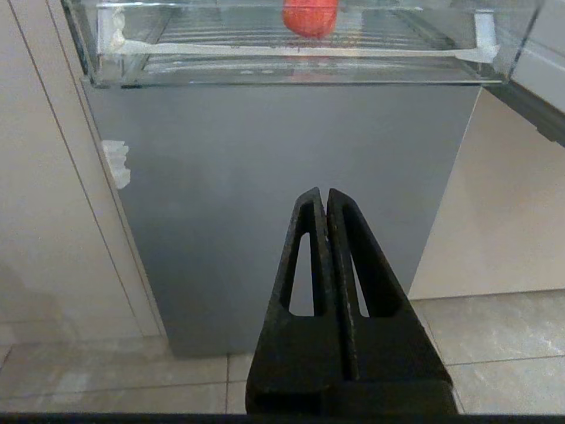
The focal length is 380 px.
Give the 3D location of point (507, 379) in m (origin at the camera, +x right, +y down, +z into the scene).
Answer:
(0.604, 0.451, 0.995)

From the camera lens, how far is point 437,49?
1.434 feet

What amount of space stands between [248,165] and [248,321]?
494mm

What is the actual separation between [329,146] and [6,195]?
0.639m

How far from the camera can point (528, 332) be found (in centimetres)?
107.5

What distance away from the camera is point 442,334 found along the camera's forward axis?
108.3 cm

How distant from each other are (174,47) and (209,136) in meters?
0.208

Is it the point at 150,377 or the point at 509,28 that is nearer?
the point at 509,28

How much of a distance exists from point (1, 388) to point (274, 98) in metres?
1.069

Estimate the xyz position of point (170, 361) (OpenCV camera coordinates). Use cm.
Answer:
(-31.0, 41.4, 105.8)

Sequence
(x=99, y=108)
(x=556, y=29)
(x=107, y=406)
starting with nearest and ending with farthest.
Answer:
(x=556, y=29) < (x=99, y=108) < (x=107, y=406)

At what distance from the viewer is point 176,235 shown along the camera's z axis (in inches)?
29.51

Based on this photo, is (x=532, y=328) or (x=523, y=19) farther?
(x=532, y=328)

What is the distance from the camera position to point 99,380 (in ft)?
3.377

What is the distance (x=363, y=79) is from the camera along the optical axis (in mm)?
431

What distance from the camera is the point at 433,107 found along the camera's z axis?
61.5 cm

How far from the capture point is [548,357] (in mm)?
1028

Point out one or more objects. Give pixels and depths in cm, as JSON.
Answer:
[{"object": "fridge drawer", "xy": [291, 55], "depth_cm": 41.9}]
